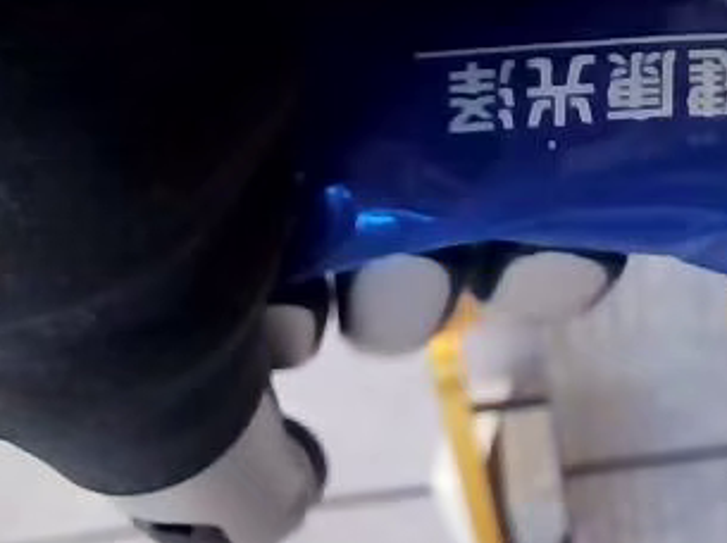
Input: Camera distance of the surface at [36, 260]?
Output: Approximately 6.0 cm.
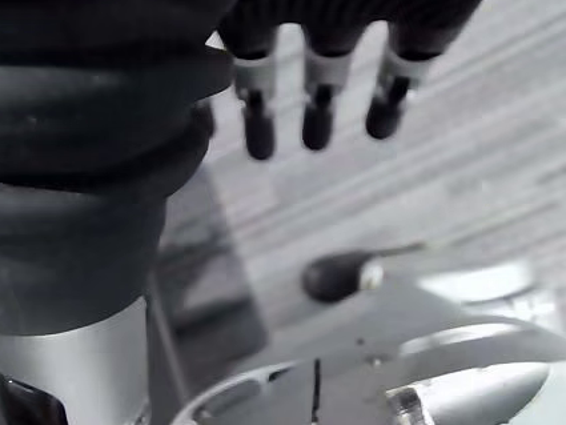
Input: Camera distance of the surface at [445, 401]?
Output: Approximately 8.6 cm.
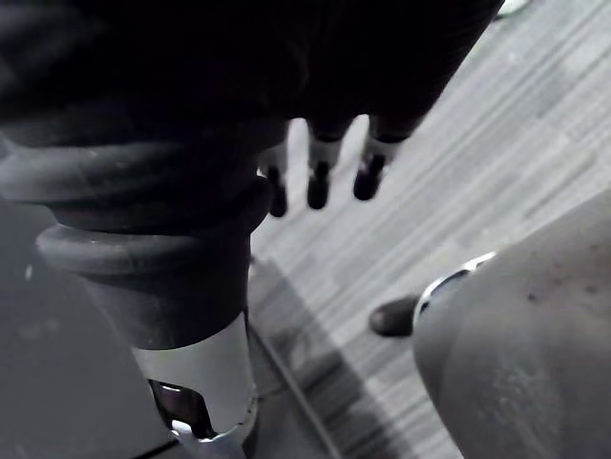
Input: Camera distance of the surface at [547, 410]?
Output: Approximately 9.5 cm.
